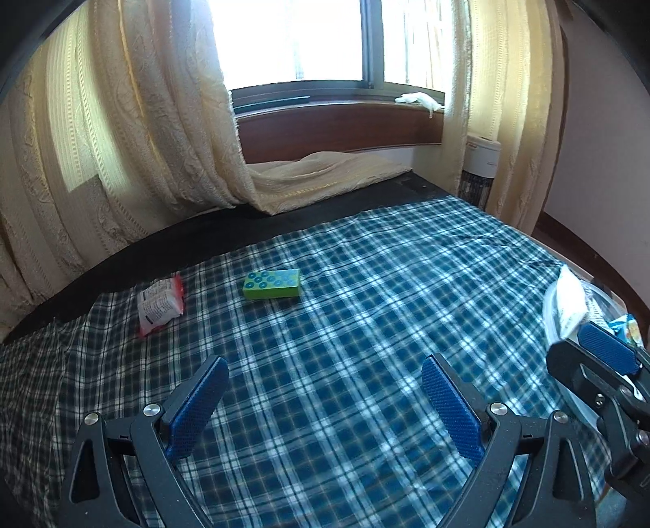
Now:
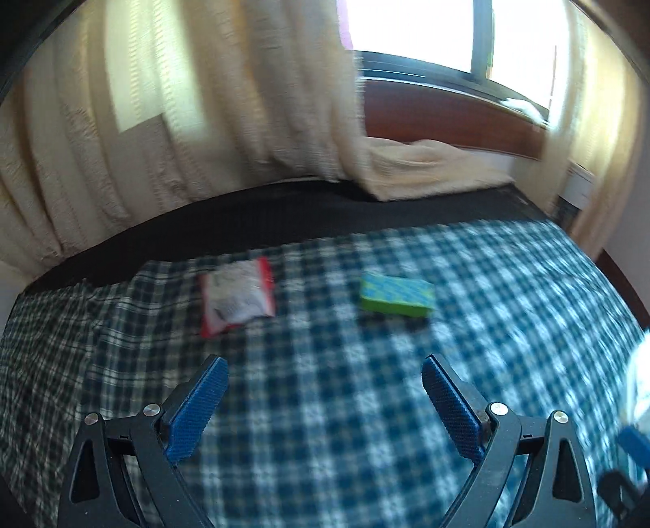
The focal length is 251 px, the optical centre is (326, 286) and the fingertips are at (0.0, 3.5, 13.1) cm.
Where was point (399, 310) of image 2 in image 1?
[273, 293]
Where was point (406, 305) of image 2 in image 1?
[276, 288]
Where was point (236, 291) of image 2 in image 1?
[157, 301]
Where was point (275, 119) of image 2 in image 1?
[173, 169]
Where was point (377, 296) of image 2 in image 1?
[254, 286]
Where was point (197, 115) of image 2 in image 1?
[121, 173]
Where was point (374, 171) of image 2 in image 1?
[263, 191]
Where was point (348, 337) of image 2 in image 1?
[236, 321]
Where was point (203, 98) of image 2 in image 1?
[123, 160]
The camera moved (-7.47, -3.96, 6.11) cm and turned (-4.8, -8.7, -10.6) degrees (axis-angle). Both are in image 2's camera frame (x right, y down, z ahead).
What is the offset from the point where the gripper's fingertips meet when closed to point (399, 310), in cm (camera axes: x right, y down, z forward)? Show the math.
Same point in image 1: (273, 293)
Lens distortion: small
With the camera's turn undone = (273, 293) rotated by (4.8, 8.7, 10.6) degrees = (313, 266)
Disparity in x = 313 - 399 = -86 px
Pixels from centre = 313 - 326 = -13 px
Depth = (focal length * move right - pixels from centre * move ahead) / disparity = (251 * (-7.47) - (-13) * 6.11) / (-86) = (-1874.97 - (-79.43)) / (-86) = -1795.54 / (-86) = 20.9 cm
Right of the camera: about 6.2 cm
Down from the camera: about 2.1 cm
Offset = (right, down, depth) - fingertips = (6.2, 2.1, 20.9) - (0.0, 3.5, 13.1) = (6.2, -1.4, 7.8) cm
Would the fingertips close on that exact spot? no
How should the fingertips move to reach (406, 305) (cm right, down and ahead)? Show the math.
Same point in image 1: (276, 288)
Lens distortion: small
With the camera's turn undone = (276, 288) rotated by (4.8, 8.7, 10.6) degrees = (317, 262)
Disparity in x = 317 - 406 = -89 px
Pixels from centre = 317 - 326 = -9 px
Depth = (focal length * move right - pixels from centre * move ahead) / disparity = (251 * (-7.47) - (-9) * 6.11) / (-89) = (-1874.97 - (-54.99)) / (-89) = -1819.98 / (-89) = 20.4 cm
Right of the camera: about 6.8 cm
Down from the camera: about 1.6 cm
Offset = (right, down, depth) - fingertips = (6.8, 1.6, 20.4) - (0.0, 3.5, 13.1) = (6.8, -1.9, 7.3) cm
Would the fingertips close on that exact spot? no
